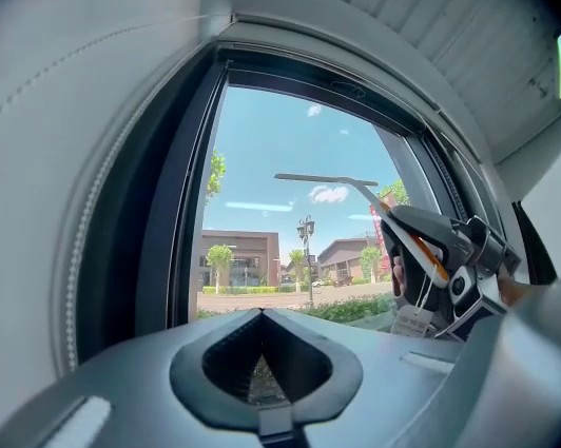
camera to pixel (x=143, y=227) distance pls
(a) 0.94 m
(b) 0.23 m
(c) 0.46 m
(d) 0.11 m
d

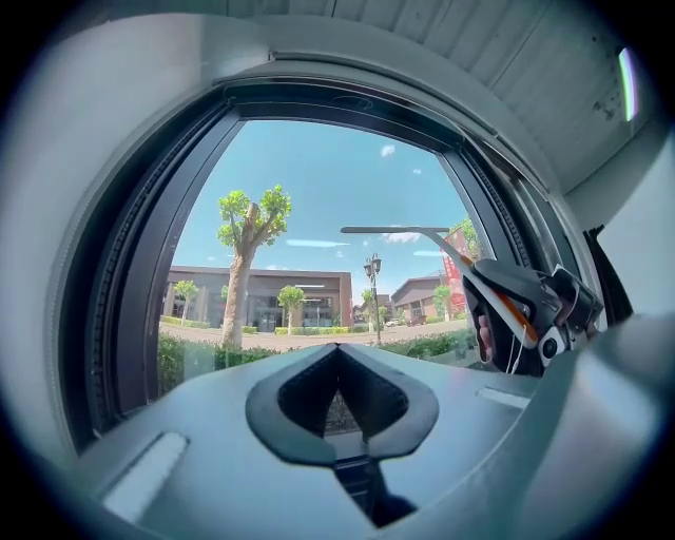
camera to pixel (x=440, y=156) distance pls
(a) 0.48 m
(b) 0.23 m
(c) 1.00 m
a

